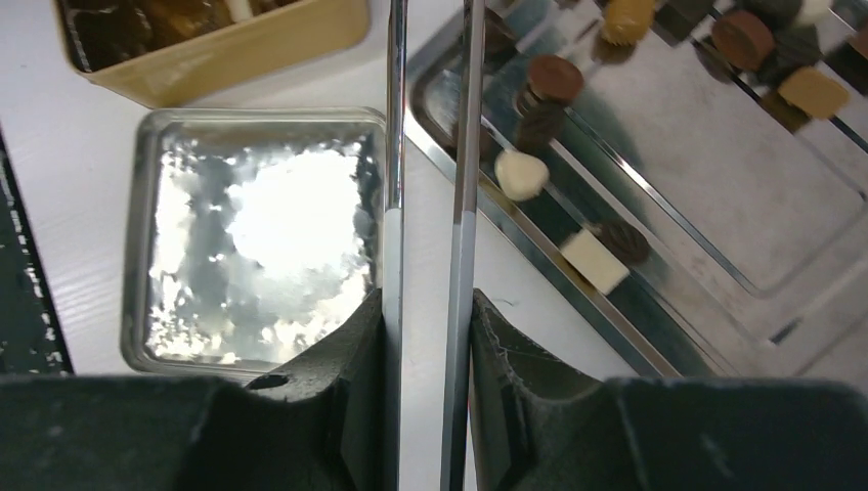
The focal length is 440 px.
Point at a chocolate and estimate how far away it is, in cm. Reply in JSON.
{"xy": [742, 36], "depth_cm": 25.7}
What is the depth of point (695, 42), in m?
0.276
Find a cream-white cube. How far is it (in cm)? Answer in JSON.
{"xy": [586, 253], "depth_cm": 26.4}
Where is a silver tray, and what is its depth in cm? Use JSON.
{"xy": [254, 235], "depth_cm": 30.3}
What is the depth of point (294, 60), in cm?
30.3
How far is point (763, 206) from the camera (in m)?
0.268
